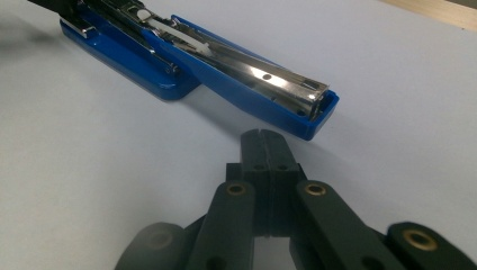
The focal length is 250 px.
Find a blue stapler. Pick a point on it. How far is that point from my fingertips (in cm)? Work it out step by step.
Where the fingertips would meet: at (257, 148), depth ≈ 11.2 cm
Blue stapler: at (163, 51), depth ≈ 14.2 cm
Ahead = object depth - fingertip depth = 14.2 - 11.2 = 3.0 cm
Right of the fingertips ≈ -5.2 cm
Down from the fingertips ≈ -5.5 cm
Total distance = √(ahead² + right² + down²) = √(3.0² + (-5.2)² + (-5.5)²) = 8.1 cm
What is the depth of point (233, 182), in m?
0.069
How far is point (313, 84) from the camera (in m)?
0.104
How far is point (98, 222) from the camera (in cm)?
10.9
